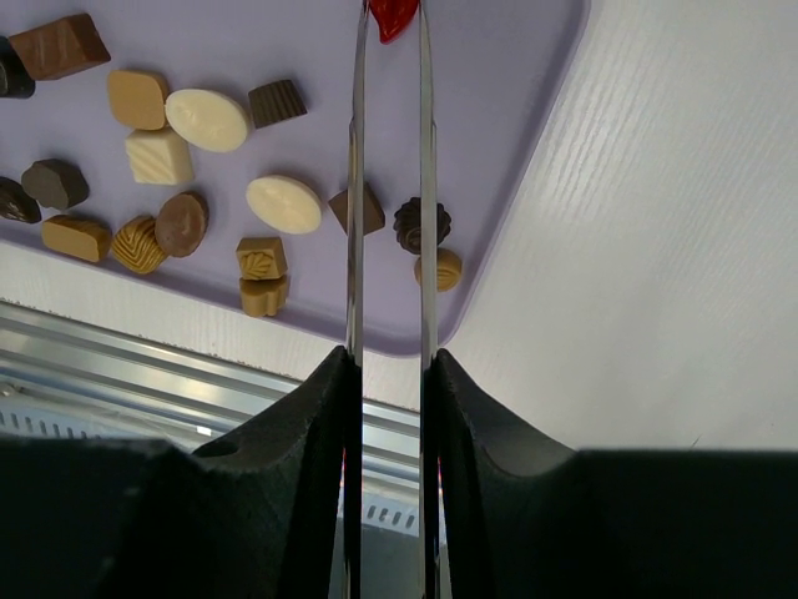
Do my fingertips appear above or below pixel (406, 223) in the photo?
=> below
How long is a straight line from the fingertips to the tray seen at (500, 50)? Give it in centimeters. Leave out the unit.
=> 15
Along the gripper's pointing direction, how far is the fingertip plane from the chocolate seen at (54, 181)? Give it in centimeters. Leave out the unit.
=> 12
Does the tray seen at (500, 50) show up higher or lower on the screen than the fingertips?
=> higher
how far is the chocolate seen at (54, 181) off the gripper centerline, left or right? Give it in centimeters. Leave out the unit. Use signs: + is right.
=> -18
